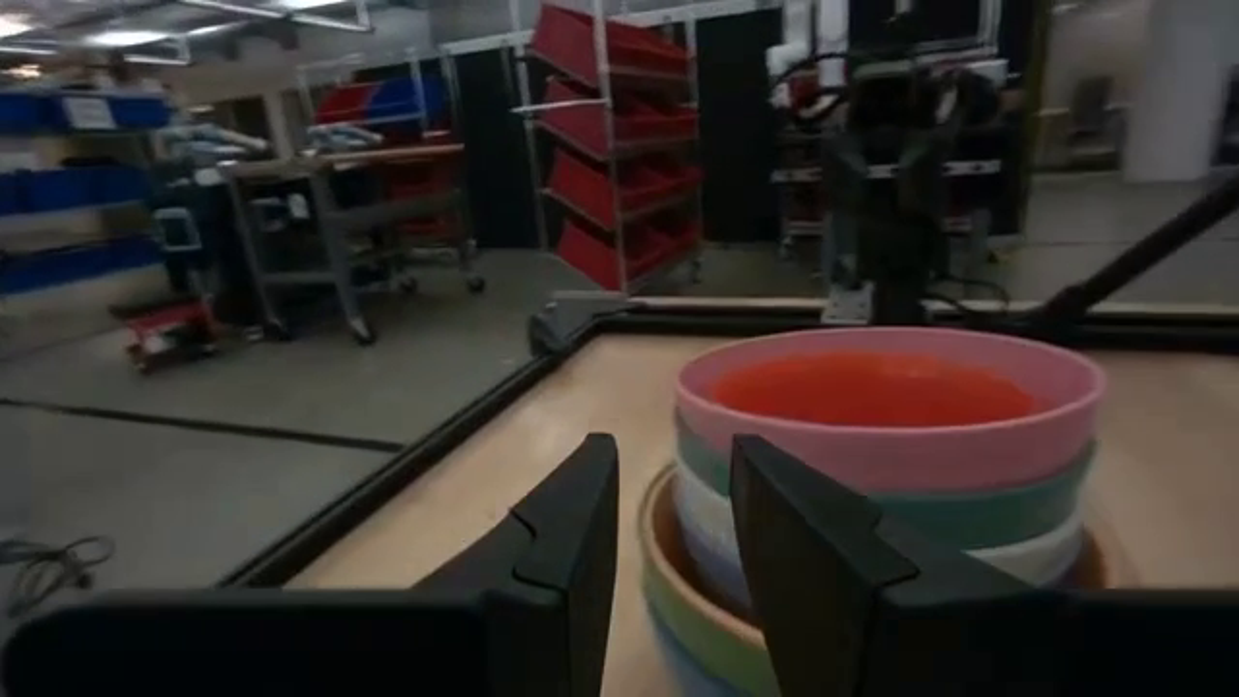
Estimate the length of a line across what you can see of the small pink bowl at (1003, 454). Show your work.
Actual span ≈ 12.6 cm
Edges: (680, 410), (1094, 410)
Span in the image = 1094 - 680 = 414 px
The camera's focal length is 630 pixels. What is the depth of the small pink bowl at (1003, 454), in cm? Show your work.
Depth = focal length · actual span / span in the image = 630 · 12.6 / 414 = 19.2 cm
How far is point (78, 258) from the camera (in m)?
3.99
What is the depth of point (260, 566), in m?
0.39
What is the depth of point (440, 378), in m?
2.71
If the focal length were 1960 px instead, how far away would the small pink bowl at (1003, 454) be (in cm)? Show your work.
Depth = focal length · actual span / span in the image = 1960 · 12.6 / 414 = 59.7 cm
